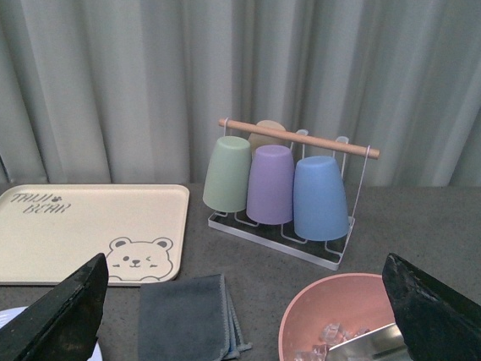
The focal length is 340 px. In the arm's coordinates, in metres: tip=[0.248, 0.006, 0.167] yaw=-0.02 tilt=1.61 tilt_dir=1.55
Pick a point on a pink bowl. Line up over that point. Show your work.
Pink bowl: pixel (303, 319)
Spot straight below the gripper: below the picture
Error right in the picture ≈ 0.086 m
Error up in the picture ≈ 0.178 m
Picture right, in the arm's axes = (cos(yaw), sin(yaw)) = (cos(-0.02), sin(-0.02)) = (1.000, -0.020)
Picture up, in the arm's axes = (-sin(yaw), cos(yaw)) = (0.020, 1.000)
Move = error right · picture right + error up · picture up = 0.086 · (1.000, -0.020) + 0.178 · (0.020, 1.000) = (0.090, 0.176) m
New position = tip + move = (0.248, 0.006) + (0.090, 0.176) = (0.338, 0.182) m
Distance to move = √(0.090² + 0.176²) = 0.198 m
Lined up before moving (within 0.02 m)? 0.198 ≥ 0.02, so no
